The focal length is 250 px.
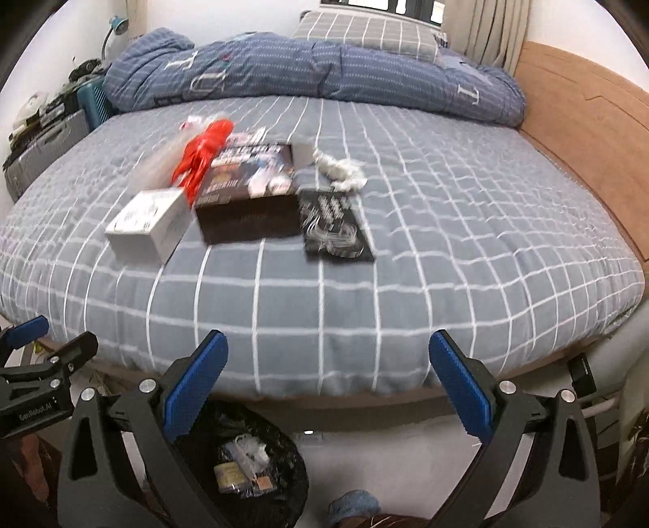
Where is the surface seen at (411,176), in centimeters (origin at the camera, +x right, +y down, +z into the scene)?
(12.5, -13.6, 35.4)

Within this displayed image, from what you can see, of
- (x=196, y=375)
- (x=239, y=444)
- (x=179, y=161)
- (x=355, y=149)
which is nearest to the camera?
(x=196, y=375)

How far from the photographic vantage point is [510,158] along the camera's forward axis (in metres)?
0.563

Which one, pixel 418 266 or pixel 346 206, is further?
pixel 346 206

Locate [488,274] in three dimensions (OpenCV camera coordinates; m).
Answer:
(0.169, 0.011, 0.230)

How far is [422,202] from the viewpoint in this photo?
0.999ft

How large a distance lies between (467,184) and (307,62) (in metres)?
0.659

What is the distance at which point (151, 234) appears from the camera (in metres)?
0.171

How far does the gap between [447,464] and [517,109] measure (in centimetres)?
146.1

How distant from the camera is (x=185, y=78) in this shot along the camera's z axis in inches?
24.27

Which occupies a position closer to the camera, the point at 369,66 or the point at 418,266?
the point at 418,266

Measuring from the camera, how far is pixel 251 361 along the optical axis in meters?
0.172

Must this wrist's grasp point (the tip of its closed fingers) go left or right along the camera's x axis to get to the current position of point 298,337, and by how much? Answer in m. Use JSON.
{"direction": "left", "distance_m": 0.025}

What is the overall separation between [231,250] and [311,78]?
2.493ft

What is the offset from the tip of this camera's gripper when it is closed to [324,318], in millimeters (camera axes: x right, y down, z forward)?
(-6, 4, 57)

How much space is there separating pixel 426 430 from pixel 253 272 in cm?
66.1

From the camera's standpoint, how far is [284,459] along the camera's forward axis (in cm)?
29.5

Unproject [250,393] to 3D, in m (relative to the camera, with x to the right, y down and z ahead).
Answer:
(-0.066, 0.106, 0.180)

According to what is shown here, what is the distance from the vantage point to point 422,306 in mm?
200

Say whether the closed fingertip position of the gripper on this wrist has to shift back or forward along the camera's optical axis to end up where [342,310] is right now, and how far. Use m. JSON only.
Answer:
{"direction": "forward", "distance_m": 0.061}

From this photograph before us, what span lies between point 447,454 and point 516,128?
1.460 metres

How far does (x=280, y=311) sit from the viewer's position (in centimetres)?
18.2

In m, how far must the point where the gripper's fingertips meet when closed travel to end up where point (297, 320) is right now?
0.059

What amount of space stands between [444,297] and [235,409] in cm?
35.9

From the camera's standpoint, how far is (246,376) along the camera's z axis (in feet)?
0.565

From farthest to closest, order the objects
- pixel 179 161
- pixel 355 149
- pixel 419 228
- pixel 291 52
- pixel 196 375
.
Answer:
pixel 291 52 > pixel 355 149 > pixel 179 161 > pixel 419 228 > pixel 196 375

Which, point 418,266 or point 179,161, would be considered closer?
point 418,266
